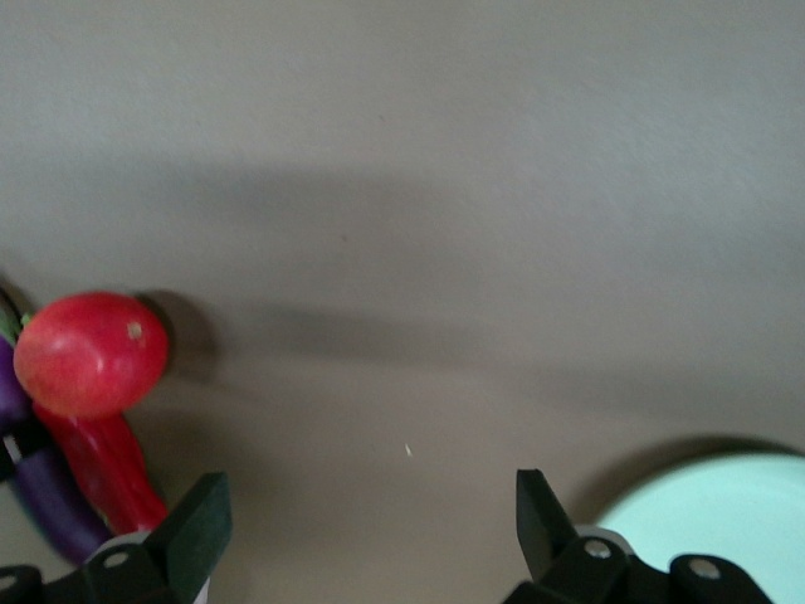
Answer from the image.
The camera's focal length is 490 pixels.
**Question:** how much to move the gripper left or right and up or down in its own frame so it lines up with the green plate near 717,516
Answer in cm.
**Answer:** right by 21.5 cm, then down by 9.5 cm

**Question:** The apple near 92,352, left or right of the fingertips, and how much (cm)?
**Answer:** left by 16.7 cm

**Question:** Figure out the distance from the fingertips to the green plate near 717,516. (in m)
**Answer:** 0.272 m

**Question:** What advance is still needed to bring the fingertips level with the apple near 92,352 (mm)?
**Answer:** 117 mm

